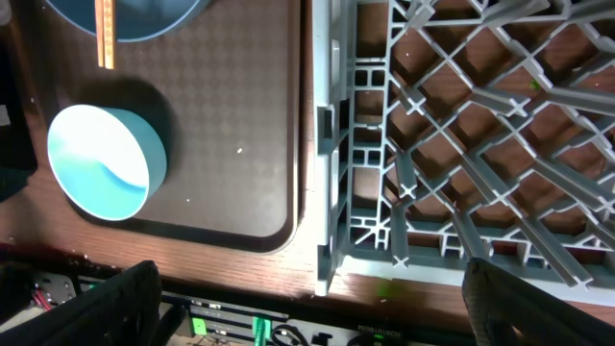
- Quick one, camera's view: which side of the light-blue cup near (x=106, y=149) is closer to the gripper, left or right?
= right
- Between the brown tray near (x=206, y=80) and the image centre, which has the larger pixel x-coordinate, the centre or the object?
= the centre
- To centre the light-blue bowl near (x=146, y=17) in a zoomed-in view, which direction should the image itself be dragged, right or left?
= right
